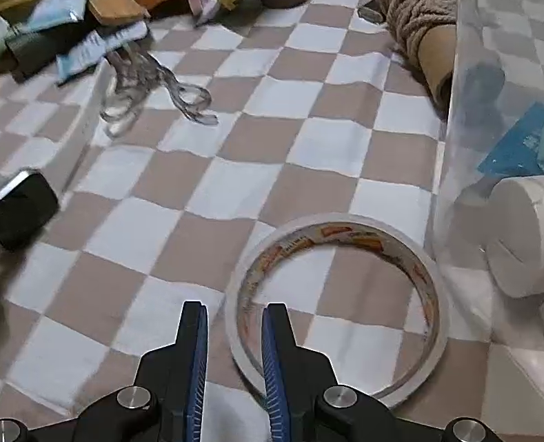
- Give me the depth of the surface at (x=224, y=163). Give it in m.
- Around 0.226 metres
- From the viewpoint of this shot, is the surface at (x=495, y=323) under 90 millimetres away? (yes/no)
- No
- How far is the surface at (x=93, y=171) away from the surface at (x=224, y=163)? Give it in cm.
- Around 8.1 centimetres
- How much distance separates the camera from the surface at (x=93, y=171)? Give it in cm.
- Around 23.7 centimetres
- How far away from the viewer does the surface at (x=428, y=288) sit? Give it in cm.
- Around 16.5 centimetres
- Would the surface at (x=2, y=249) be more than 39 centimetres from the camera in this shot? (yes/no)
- No
